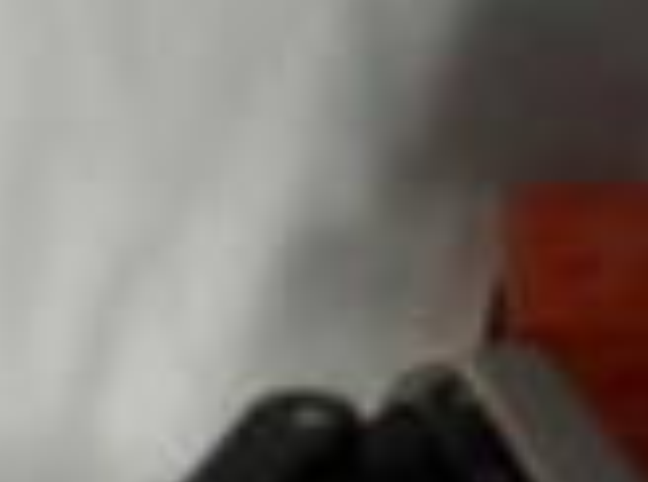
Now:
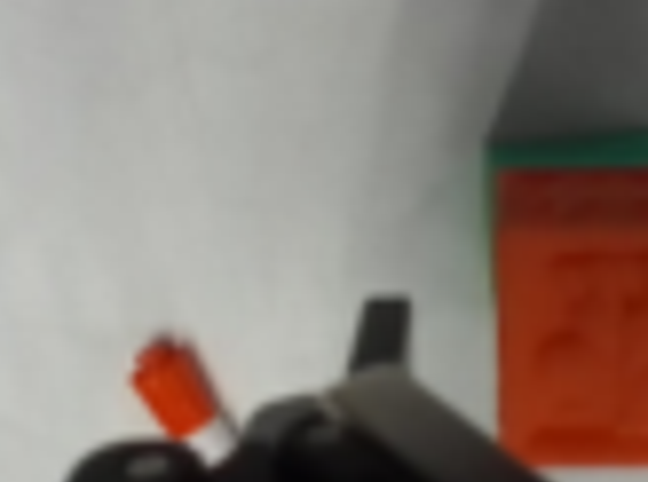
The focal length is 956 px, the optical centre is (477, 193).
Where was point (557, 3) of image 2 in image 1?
out of view
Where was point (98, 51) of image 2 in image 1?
out of view
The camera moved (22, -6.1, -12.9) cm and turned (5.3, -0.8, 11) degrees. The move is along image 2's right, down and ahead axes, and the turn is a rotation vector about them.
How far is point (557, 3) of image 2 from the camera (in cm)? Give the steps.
In image 1: out of view, so can't triangulate
Estimated depth: about 27.9 cm
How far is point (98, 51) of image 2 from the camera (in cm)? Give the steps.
In image 1: out of view, so can't triangulate
Estimated depth: about 28.1 cm
